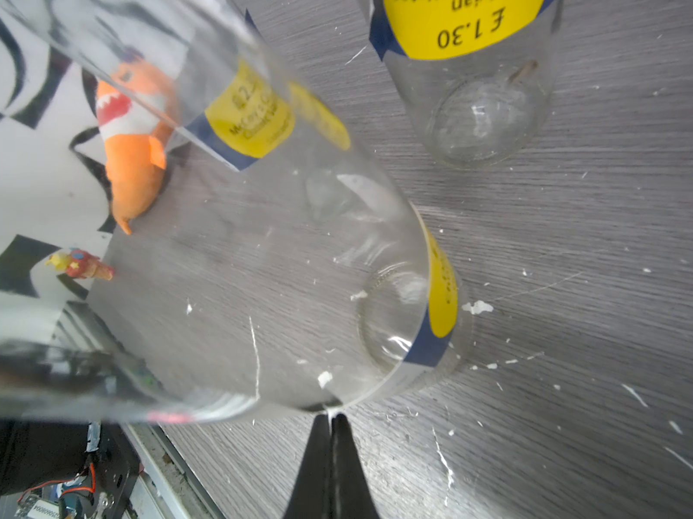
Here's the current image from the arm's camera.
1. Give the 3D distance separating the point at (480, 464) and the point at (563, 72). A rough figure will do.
around 8 inches
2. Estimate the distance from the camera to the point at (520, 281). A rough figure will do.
around 6 inches
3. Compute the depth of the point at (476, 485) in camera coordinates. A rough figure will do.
around 5 inches
